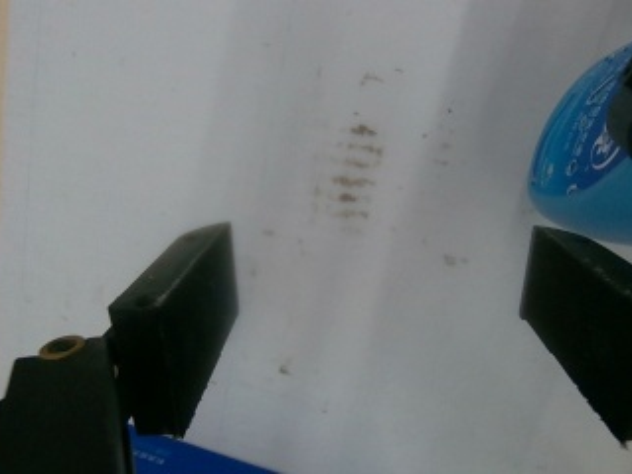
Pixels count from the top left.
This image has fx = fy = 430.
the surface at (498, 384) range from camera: 11 in.
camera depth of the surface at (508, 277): 11 in.
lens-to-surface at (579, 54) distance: 10 in.
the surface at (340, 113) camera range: 11 in.
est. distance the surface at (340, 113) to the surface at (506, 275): 6 in.
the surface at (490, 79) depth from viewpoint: 10 in.
